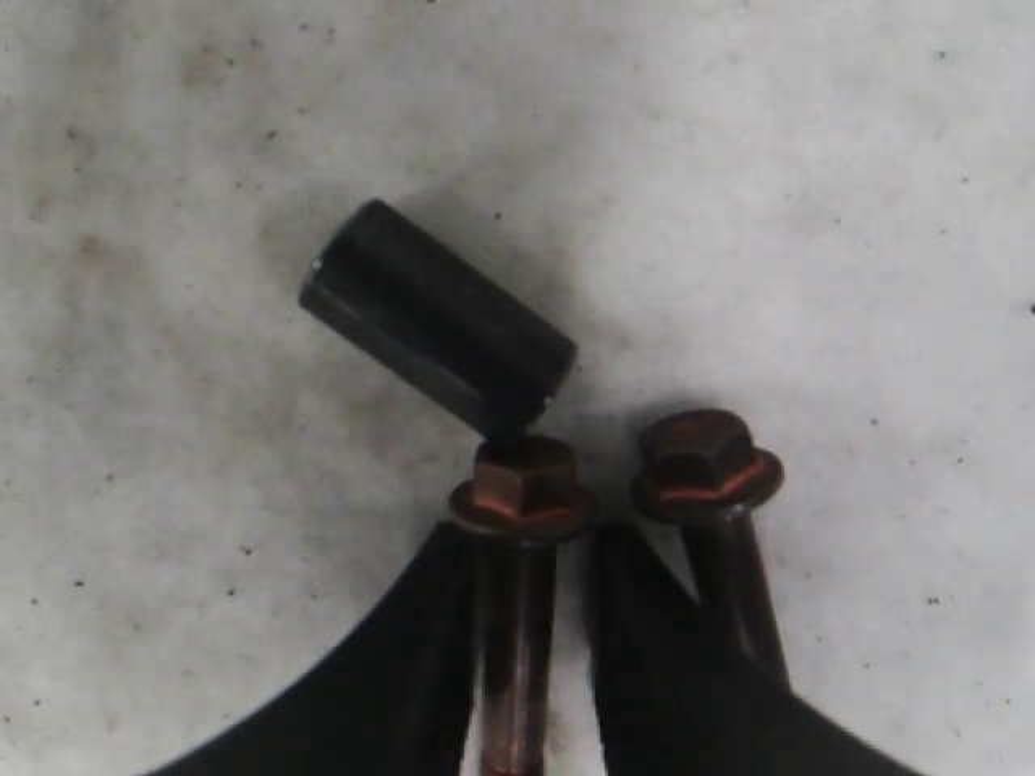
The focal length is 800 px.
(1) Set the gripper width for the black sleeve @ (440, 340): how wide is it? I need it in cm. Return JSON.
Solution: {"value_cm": 1.7}
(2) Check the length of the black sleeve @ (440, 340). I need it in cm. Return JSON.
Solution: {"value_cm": 3.4}
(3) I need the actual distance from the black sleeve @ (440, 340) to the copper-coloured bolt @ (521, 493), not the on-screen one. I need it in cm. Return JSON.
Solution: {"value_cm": 2.3}
